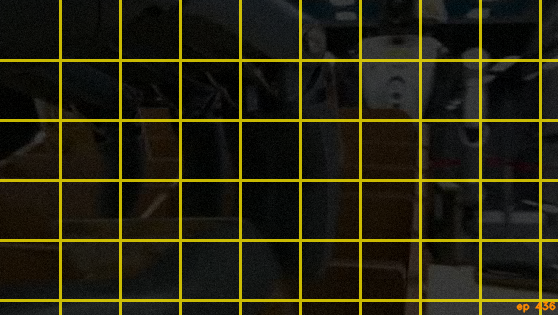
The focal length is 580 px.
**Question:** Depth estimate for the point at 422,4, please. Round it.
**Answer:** From where the picture was taken, the point at 422,4 is about 7 ft away.

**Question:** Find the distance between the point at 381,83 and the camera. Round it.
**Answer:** The point at 381,83 is at a depth of 7 ft.

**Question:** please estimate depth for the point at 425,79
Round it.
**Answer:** Measured from the camera, the point at 425,79 is 6 ft away.

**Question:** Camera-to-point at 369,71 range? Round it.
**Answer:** The z-distance from the camera to the point at 369,71 is 7 ft.

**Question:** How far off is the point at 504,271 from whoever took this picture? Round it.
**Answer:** The range from the camera to the point at 504,271 is 2 ft.

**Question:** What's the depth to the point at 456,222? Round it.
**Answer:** The distance between the lens and the point at 456,222 is 7 ft.

